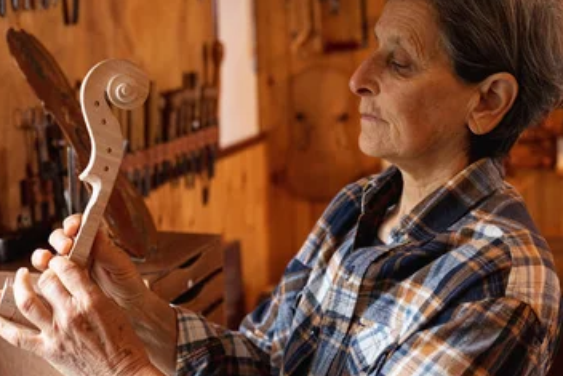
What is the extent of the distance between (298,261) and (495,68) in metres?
0.45

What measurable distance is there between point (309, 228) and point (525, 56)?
2.57 m

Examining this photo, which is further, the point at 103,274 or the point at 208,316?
the point at 208,316

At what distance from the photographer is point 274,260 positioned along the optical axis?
378cm

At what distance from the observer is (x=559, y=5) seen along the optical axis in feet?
4.05

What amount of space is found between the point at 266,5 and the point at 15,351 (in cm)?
230

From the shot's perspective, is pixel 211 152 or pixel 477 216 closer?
pixel 477 216

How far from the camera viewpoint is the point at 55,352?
1077 millimetres

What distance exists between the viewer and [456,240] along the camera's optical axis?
45.6 inches

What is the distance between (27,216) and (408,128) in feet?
2.84

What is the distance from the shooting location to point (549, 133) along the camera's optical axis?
10.8 ft

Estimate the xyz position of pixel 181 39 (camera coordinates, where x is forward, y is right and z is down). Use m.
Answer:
(2.76, -0.29, -0.44)

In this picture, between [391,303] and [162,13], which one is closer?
[391,303]

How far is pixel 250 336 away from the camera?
58.8 inches

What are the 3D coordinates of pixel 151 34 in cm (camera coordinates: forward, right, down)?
(254, -35, -42)

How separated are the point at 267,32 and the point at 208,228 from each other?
100cm

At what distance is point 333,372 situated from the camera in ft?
4.02

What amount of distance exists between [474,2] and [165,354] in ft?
2.20

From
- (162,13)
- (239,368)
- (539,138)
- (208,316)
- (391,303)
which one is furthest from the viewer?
(539,138)

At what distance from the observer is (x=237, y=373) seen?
1.41m

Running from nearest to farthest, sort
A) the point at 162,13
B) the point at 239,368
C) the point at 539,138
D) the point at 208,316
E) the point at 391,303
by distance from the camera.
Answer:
1. the point at 391,303
2. the point at 239,368
3. the point at 208,316
4. the point at 162,13
5. the point at 539,138

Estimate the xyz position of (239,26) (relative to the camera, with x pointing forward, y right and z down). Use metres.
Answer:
(3.36, -0.15, -0.59)

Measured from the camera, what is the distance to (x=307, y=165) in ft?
12.0
